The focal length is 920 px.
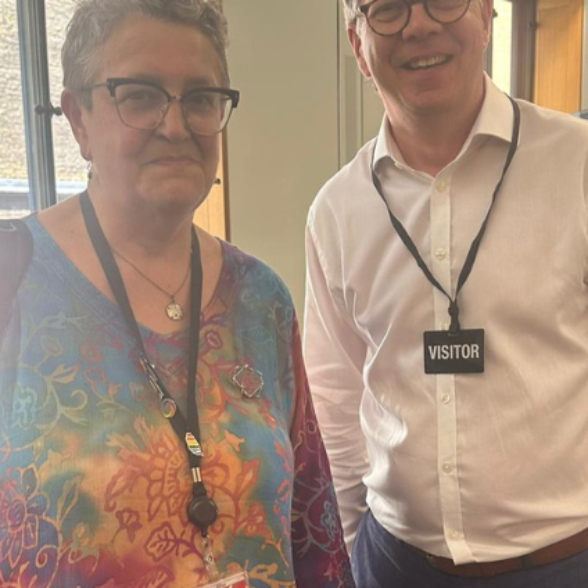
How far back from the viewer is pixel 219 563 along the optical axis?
0.99 m

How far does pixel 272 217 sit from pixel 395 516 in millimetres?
3052

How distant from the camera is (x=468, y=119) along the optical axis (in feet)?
4.37

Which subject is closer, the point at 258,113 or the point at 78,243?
the point at 78,243

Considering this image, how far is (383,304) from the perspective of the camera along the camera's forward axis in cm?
137

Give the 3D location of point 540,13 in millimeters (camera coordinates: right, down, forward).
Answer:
(1854, -2101, 7006)

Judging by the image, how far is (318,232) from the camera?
60.2 inches

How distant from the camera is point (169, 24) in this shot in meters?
1.06

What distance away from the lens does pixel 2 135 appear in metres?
3.53

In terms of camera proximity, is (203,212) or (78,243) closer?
(78,243)

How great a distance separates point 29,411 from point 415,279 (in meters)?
0.61

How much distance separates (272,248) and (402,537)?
3.02 m

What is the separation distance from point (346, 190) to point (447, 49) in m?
0.30

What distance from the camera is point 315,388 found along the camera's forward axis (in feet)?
5.10

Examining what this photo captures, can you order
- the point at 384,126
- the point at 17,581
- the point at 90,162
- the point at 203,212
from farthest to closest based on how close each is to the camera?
the point at 203,212
the point at 384,126
the point at 90,162
the point at 17,581

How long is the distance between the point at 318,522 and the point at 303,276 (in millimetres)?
3210

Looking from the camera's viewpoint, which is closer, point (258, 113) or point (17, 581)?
point (17, 581)

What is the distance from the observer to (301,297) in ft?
14.5

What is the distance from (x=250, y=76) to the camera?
13.7ft

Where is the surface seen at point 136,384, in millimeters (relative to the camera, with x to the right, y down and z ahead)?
(-170, 99, 998)

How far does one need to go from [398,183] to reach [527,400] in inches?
15.5

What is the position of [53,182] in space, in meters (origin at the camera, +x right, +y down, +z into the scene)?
(-0.93, -0.43, 3.66)

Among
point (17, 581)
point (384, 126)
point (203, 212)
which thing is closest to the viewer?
point (17, 581)
